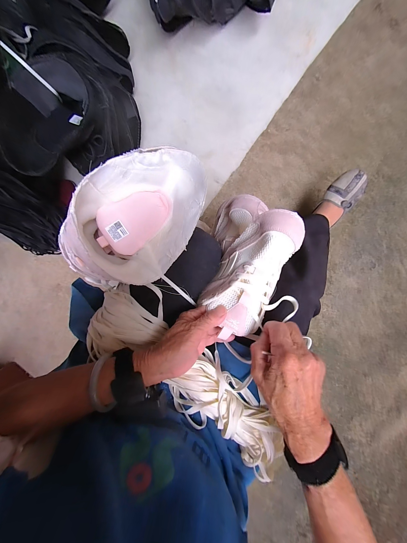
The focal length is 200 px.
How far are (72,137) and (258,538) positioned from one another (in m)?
1.573

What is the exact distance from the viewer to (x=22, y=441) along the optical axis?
21.4cm

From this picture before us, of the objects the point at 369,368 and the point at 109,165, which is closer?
the point at 109,165

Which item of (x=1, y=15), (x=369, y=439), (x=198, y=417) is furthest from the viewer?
(x=369, y=439)

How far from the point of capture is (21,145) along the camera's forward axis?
1.318ft

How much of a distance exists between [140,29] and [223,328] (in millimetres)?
914

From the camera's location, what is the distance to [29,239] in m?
0.581

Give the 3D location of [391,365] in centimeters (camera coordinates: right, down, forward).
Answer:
(70.5, 35.1, 74.5)

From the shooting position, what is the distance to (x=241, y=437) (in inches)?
11.29

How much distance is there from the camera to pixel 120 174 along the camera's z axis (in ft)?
0.886

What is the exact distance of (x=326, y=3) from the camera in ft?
2.092

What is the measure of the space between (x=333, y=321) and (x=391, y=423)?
491 mm

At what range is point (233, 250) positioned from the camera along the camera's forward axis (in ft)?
1.026

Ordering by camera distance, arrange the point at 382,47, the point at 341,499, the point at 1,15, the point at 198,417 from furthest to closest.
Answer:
the point at 382,47 > the point at 1,15 > the point at 198,417 > the point at 341,499

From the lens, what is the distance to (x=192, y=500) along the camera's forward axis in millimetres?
194

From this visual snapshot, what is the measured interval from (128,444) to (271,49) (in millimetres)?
1033

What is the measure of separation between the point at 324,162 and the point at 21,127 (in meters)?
0.827

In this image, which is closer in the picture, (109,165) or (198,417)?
(109,165)

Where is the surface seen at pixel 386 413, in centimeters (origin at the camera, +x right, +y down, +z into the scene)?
(70.6, 54.6, 76.4)

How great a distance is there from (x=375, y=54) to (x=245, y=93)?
0.457 metres

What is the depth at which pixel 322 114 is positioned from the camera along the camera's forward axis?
0.663 metres

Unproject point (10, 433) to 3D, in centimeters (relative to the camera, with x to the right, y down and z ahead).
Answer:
(-20.1, 16.8, 20.6)
